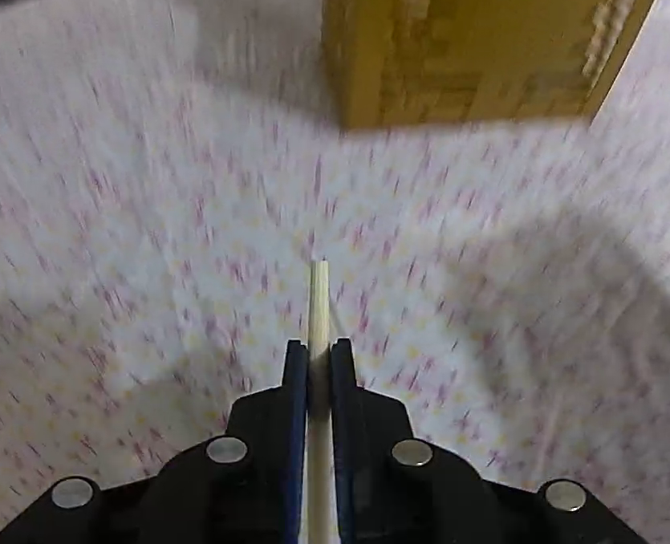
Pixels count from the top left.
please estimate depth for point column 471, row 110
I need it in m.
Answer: 0.225 meters.
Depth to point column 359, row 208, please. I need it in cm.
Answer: 21.7 centimeters.
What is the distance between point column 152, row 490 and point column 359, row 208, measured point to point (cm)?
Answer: 16.8 centimeters.
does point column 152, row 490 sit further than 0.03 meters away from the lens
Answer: Yes.
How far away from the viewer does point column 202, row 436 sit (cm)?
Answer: 17.1 centimeters.
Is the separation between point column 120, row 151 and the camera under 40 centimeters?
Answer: Yes.
